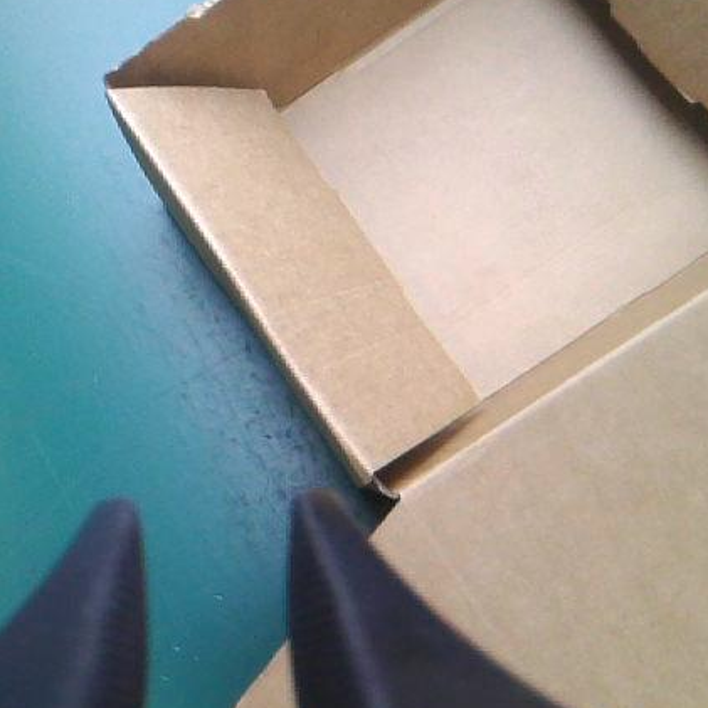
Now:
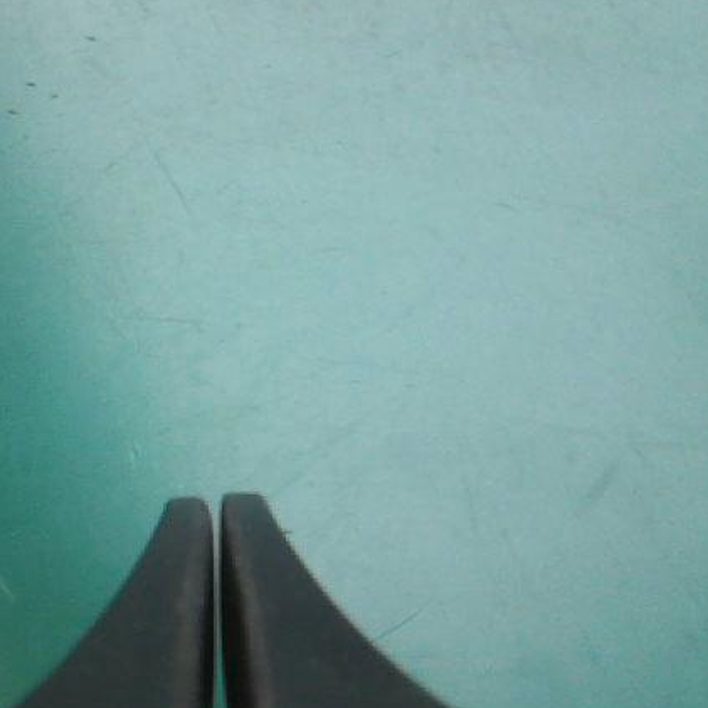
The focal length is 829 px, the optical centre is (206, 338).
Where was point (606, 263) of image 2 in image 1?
out of view
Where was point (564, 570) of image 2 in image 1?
out of view
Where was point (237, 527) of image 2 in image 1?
on the gripper
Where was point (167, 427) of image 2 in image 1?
out of view
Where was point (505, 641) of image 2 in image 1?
out of view
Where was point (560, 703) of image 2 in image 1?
out of view
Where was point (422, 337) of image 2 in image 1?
out of view
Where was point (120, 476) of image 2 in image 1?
out of view
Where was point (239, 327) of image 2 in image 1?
out of view
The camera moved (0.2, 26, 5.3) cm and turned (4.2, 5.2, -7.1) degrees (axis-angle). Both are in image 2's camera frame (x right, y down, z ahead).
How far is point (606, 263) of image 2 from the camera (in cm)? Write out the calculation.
In image 1: out of view, so can't triangulate
Depth ≈ 27.8 cm
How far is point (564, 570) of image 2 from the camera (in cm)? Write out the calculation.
In image 1: out of view, so can't triangulate
Depth ≈ 24.6 cm
